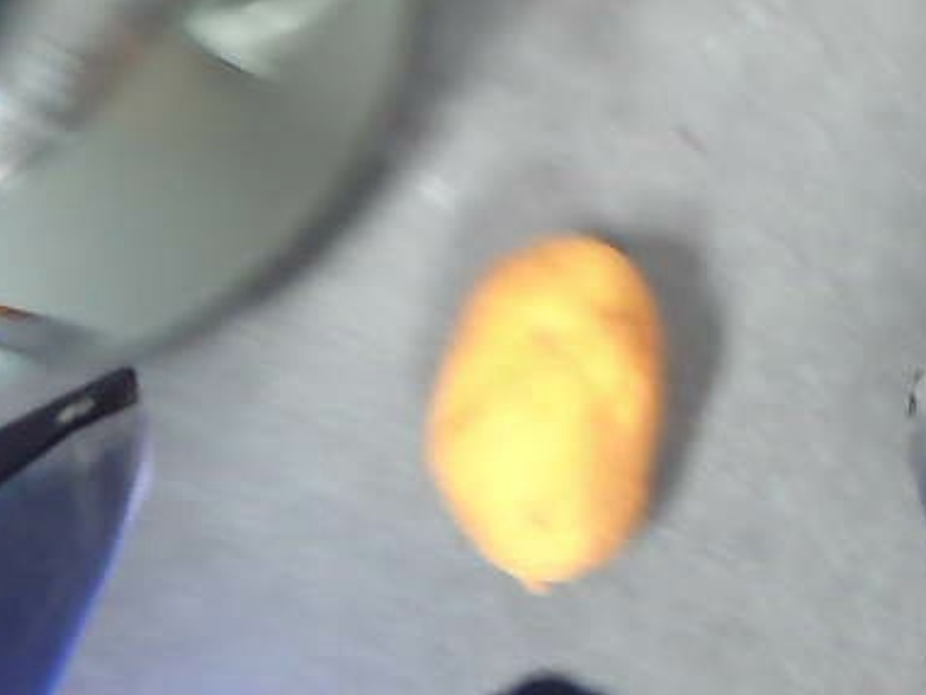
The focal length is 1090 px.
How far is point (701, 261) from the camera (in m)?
0.346
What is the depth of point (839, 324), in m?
0.329
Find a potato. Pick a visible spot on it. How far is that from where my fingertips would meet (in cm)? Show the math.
Where the fingertips would meet: at (531, 397), depth ≈ 13.4 cm
Potato: at (550, 404), depth ≈ 28.9 cm
Ahead = object depth − fingertip depth = 28.9 − 13.4 = 15.5 cm
Right of the fingertips ≈ 0.5 cm
Down from the fingertips ≈ 3.2 cm
Straight-line distance = √(ahead² + right² + down²) = √(15.5² + 0.5² + 3.2²) = 15.8 cm
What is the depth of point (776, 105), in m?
0.354
